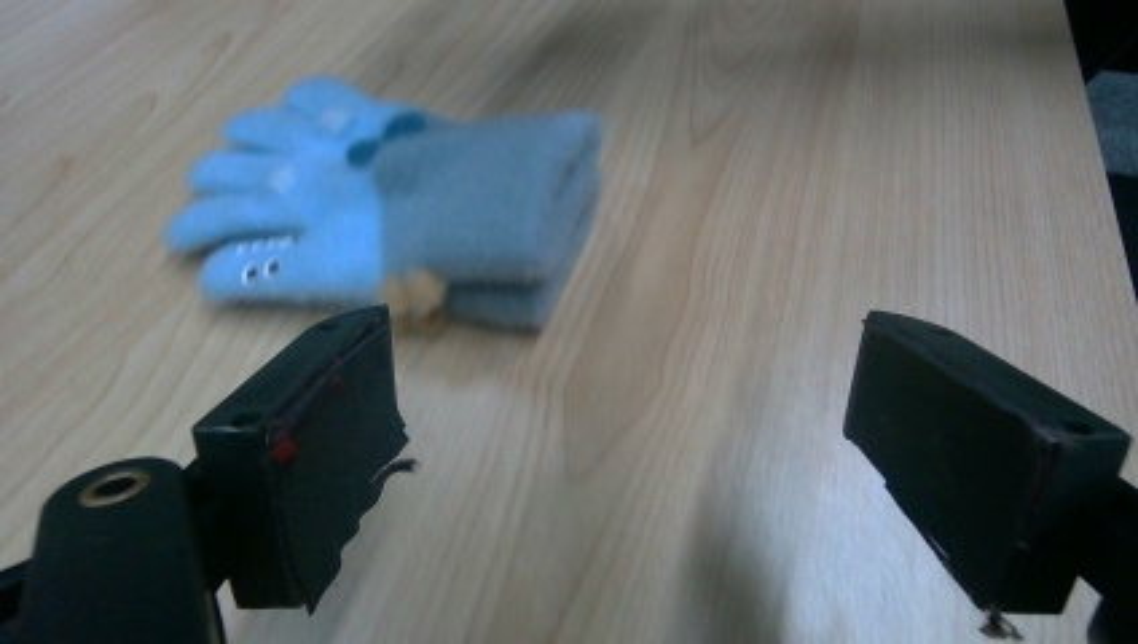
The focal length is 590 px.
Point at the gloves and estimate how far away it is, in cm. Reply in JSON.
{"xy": [403, 224], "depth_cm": 15.5}
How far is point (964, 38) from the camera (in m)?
0.235
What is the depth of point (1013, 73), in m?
0.220
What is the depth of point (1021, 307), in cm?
15.6
